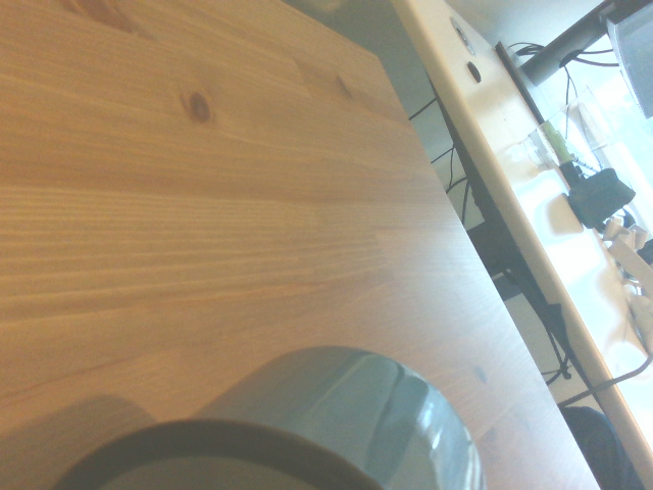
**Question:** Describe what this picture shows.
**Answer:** A tilted view of a wooden tabletop with visible grain and knots, a shiny grey-blue rounded object at the bottom edge, and a pale, cluttered desk with cables in the bright background on the right.

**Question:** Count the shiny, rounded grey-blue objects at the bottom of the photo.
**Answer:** Just one.

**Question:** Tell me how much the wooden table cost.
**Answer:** I can't tell the wooden table's price from a photo.

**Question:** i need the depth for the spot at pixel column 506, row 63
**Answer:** ~1.173 m

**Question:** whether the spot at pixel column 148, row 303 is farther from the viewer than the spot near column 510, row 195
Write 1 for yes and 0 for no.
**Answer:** 0

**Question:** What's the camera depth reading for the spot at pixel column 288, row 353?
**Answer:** ~0.255 m

